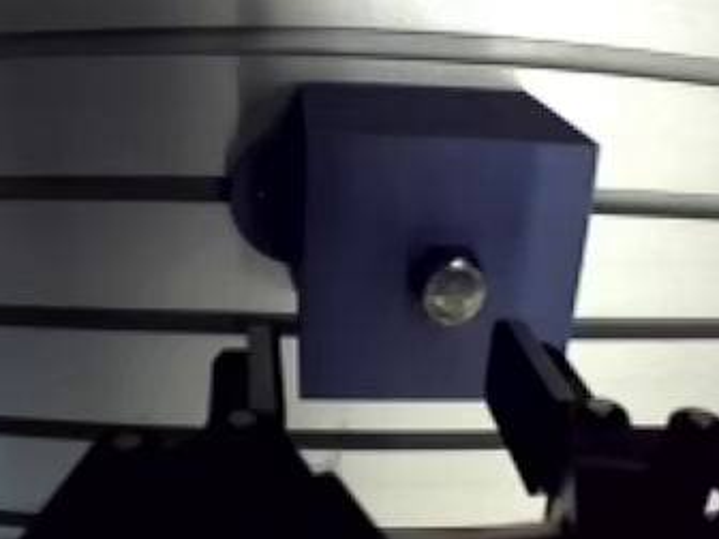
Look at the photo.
1. how far apart the spot at pixel [591, 373] and the blue block at [379, 214]
0.15 meters.
2. the blue block at [379, 214] vs the spot at pixel [529, 18], which is further away
The spot at pixel [529, 18].
3. What is the depth value of the spot at pixel [424, 443]?
0.32 meters.
4. How much farther from the viewer is the spot at pixel [277, 283] than the spot at pixel [182, 5]?
0.04 meters.
5. I want to know how far the spot at pixel [424, 443] is from the spot at pixel [431, 381].
0.11 meters.
6. The spot at pixel [431, 381] — depth?
0.22 meters.
7. What is the distance between the spot at pixel [182, 5] and the spot at pixel [529, 18], measured point to point?
0.11 meters.
8. Would the spot at pixel [675, 401] be more than 0.2 meters from the camera in this shot? Reply YES or NO.
YES.
